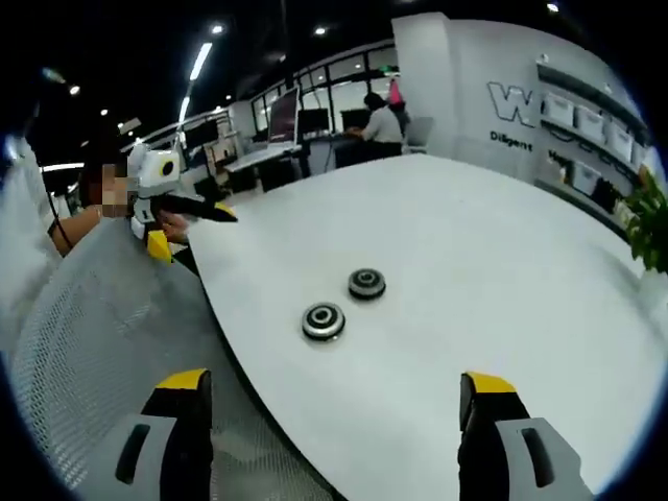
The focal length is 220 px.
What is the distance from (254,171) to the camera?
10.387ft

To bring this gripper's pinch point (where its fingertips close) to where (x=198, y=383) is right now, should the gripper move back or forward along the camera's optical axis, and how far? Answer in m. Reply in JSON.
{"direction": "back", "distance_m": 0.050}

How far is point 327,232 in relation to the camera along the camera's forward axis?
395 millimetres

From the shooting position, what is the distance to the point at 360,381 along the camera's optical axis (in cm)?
17.5

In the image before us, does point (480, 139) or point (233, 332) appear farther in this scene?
point (480, 139)

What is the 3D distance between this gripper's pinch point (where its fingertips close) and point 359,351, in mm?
81

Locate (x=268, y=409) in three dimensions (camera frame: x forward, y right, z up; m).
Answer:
(0.157, -0.059, -0.125)

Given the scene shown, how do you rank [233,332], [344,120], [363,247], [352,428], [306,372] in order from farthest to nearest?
[344,120]
[363,247]
[233,332]
[306,372]
[352,428]

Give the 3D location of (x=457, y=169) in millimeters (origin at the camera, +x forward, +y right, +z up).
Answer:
(802, 535, 430)

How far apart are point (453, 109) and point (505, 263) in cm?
229.8

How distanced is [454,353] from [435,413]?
66 mm

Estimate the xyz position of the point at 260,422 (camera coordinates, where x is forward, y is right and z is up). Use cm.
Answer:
(15.3, -6.8, -13.9)

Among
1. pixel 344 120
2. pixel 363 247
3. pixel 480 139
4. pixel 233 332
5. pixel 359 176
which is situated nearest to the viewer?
pixel 233 332

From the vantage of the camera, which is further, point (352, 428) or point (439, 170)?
point (439, 170)

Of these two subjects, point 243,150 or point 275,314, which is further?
point 243,150

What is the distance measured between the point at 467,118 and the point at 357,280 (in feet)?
8.10

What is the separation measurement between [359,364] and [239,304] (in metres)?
0.17

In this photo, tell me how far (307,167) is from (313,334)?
0.83m

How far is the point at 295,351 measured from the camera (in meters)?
0.21

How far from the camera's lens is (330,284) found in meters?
0.28

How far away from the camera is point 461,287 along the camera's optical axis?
253 millimetres

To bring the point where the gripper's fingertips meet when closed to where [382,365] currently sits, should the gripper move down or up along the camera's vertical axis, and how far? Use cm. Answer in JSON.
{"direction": "down", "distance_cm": 2.9}

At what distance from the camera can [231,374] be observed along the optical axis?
0.632ft

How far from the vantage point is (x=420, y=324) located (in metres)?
0.22

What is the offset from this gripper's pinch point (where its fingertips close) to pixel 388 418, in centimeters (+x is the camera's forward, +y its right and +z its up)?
(1.9, 3.8, -6.0)

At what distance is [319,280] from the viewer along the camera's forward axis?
290 mm

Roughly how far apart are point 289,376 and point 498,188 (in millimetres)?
841
